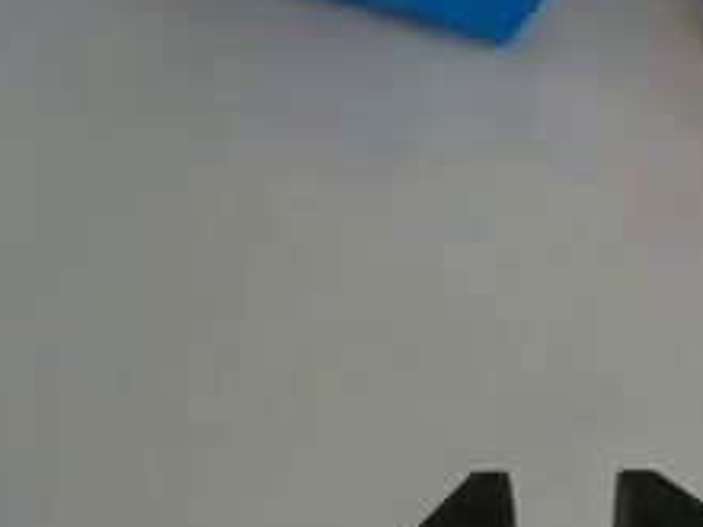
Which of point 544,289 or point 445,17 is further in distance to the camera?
point 445,17

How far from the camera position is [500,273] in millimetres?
378

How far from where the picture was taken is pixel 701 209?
0.42 m

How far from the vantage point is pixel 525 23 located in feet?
1.60

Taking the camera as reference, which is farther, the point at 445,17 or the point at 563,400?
the point at 445,17

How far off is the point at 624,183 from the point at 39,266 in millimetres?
229

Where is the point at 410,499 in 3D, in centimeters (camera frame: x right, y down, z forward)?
(1.8, 7.1, 30.9)

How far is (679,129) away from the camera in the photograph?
0.46 metres

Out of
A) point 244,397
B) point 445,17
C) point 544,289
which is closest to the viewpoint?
point 244,397

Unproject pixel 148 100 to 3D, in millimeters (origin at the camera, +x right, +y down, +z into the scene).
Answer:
(-73, -59, 403)

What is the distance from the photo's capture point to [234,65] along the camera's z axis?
42.6cm

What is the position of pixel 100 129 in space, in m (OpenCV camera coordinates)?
(-0.087, -0.047, 0.388)

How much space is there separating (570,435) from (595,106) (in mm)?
179

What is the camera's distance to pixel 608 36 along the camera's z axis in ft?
1.63

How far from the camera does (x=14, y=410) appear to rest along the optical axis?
30.7cm

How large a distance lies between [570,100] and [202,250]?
0.19 m

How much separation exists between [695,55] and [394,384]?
0.875 feet

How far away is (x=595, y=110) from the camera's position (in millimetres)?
455

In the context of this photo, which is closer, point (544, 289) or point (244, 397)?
point (244, 397)

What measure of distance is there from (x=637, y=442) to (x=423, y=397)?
0.07 metres

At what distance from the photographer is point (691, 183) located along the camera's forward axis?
1.424 feet

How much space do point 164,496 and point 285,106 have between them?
0.17 meters

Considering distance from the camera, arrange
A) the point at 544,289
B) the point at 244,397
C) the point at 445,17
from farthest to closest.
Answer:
the point at 445,17, the point at 544,289, the point at 244,397
